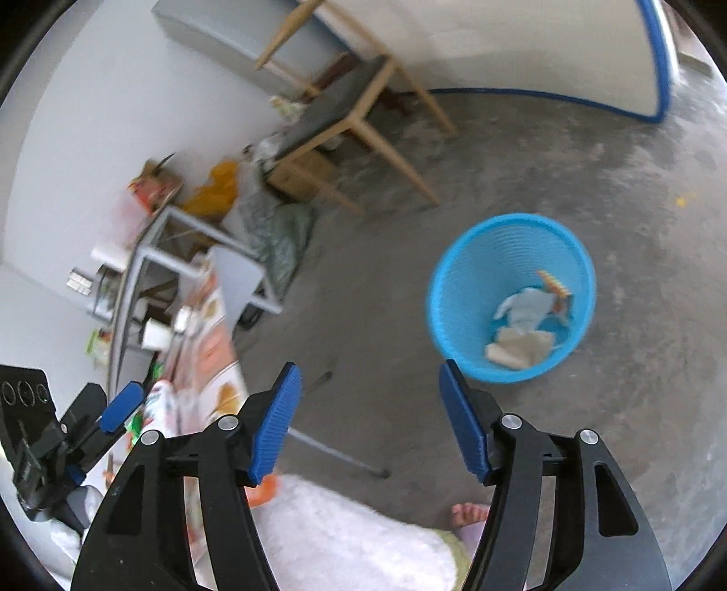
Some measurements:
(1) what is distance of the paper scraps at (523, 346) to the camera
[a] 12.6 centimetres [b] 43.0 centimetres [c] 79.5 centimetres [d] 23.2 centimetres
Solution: b
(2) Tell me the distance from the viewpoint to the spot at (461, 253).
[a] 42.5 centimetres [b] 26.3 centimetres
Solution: a
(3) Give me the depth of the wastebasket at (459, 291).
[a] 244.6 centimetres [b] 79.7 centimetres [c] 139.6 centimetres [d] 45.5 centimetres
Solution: d
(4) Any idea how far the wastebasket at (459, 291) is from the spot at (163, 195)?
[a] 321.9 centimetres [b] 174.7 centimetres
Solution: b
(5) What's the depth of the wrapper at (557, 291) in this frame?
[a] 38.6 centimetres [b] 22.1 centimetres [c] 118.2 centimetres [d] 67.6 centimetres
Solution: a
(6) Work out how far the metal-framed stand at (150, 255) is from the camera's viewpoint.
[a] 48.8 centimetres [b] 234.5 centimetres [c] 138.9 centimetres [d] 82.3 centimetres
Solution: d
